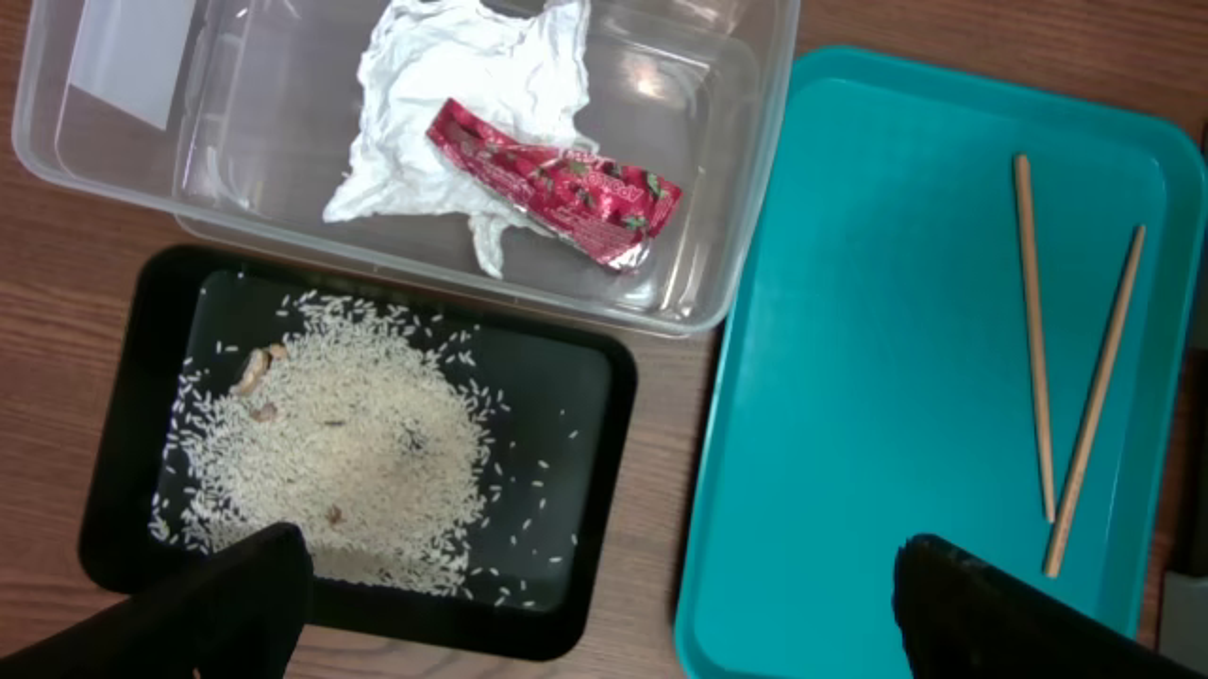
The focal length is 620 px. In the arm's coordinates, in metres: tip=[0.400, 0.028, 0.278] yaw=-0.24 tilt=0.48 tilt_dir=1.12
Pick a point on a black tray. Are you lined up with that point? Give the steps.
Black tray: at (563, 370)
Going straight down, the gripper lands at: (555, 402)
Offset right in the image ~ 0.004 m
Offset up in the image ~ 0.020 m
Image right, in the arm's axes = (cos(yaw), sin(yaw)) = (cos(-0.24), sin(-0.24)) = (0.971, -0.238)
Image up, in the arm's axes = (-sin(yaw), cos(yaw)) = (0.238, 0.971)
Move = offset right * image right + offset up * image up = 0.004 * (0.971, -0.238) + 0.020 * (0.238, 0.971) = (0.009, 0.018) m
New position = tip + move = (0.400, 0.028) + (0.009, 0.018) = (0.409, 0.046) m
Distance to move = sqrt(0.009**2 + 0.018**2) = 0.02012 m
Lined up (within 0.02 m)? 0.02012 >= 0.02, so no
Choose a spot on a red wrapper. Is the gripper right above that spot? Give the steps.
Red wrapper: at (606, 204)
Going straight down, the gripper lands at: (555, 402)
Offset right in the image ~ 0.026 m
Offset up in the image ~ 0.112 m
Image right, in the arm's axes = (cos(yaw), sin(yaw)) = (cos(-0.24), sin(-0.24)) = (0.971, -0.238)
Image up, in the arm's axes = (-sin(yaw), cos(yaw)) = (0.238, 0.971)
Move = offset right * image right + offset up * image up = 0.026 * (0.971, -0.238) + 0.112 * (0.238, 0.971) = (0.052, 0.103) m
New position = tip + move = (0.400, 0.028) + (0.052, 0.103) = (0.452, 0.131) m
Distance to move = sqrt(0.052**2 + 0.103**2) = 0.115 m
Lined up (within 0.02 m)? 0.115 >= 0.02, so no
